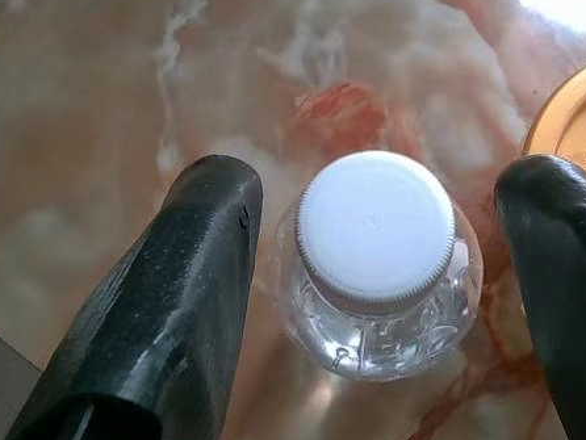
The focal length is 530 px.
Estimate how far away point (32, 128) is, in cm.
25.1
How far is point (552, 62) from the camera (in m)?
0.254
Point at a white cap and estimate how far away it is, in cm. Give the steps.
Location: (375, 226)
Opposite edges: (375, 151), (375, 313)
Size in pixels = 313 - 151 = 162 px
True size ~ 2.9 cm
Depth = focal length * true size / size in pixels = 530 * 2.9 / 162 = 9.5 cm
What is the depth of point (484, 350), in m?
0.204
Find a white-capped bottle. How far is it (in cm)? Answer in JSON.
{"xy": [377, 255], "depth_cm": 8.7}
